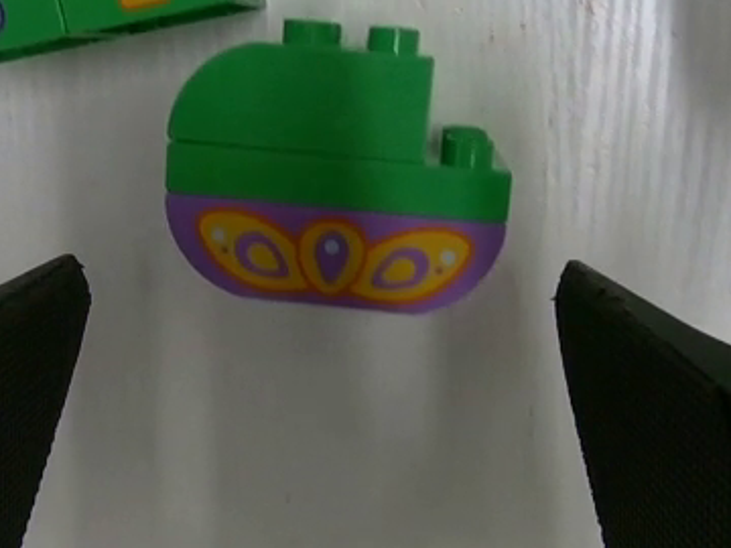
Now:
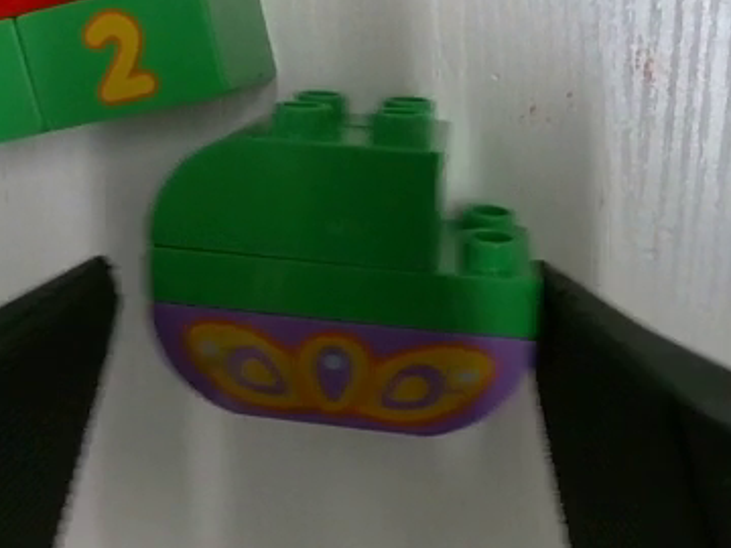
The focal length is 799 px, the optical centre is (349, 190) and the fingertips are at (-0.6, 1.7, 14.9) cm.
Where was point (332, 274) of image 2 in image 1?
[333, 165]
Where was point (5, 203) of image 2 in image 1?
[7, 124]
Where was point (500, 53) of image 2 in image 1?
out of view
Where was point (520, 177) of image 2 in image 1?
[481, 99]
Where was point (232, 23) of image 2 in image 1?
out of view
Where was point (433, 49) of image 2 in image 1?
out of view
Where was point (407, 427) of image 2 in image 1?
[395, 305]
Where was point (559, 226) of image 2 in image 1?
[515, 142]
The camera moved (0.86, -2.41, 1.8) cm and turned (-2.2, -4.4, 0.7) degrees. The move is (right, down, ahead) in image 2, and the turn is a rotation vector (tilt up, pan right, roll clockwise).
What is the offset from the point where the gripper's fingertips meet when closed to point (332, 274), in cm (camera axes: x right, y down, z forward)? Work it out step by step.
Match in image 1: (333, 165)
Lens distortion: small
Without the rotation = (333, 165) rotated by (2.2, 4.4, -0.7) degrees = (394, 134)
Shift in y = 134 − 274 = -140 px
Pixels from centre = 134 − 190 = -56 px
Depth = (focal length × move down − pixels from centre × move ahead) ÷ shift = (799 × (-2.41) − (-56) × 1.8) ÷ (-140) = (-1925.59 − (-100.8)) ÷ (-140) = -1824.79 ÷ (-140) = 13.0 cm
Right of the camera = (x − centre x) × depth ÷ focal length = (332 − 349) × 13.0 ÷ 799 = -0.3 cm
Down from the camera = (y − centre y) × depth ÷ focal length = (274 − 190) × 13.0 ÷ 799 = 1.4 cm
From the fingertips = (right, down, depth) − fingertips = (-0.3, 1.4, 13.0) − (-0.6, 1.7, 14.9) = (0.3, -0.3, -1.9) cm
If I closed now, would that point be between the fingertips? maybe
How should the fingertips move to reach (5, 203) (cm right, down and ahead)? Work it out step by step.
Match in image 1: (7, 124)
Lens distortion: small
Without the rotation = (7, 124) rotated by (2.2, 4.4, -0.7) degrees = (75, 99)
Shift in y = 99 − 203 = -104 px
Pixels from centre = 99 − 190 = -91 px
Depth = (focal length × move down − pixels from centre × move ahead) ÷ shift = (799 × (-2.41) − (-91) × 1.8) ÷ (-104) = (-1925.59 − (-163.8)) ÷ (-104) = -1761.79 ÷ (-104) = 16.9 cm
Right of the camera = (x − centre x) × depth ÷ focal length = (5 − 349) × 16.9 ÷ 799 = -7.3 cm
Down from the camera = (y − centre y) × depth ÷ focal length = (203 − 190) × 16.9 ÷ 799 = 0.3 cm
From the fingertips = (right, down, depth) − fingertips = (-7.3, 0.3, 16.9) − (-0.6, 1.7, 14.9) = (-6.7, -1.4, 2.0) cm
If I closed now, would that point be between the fingertips? no
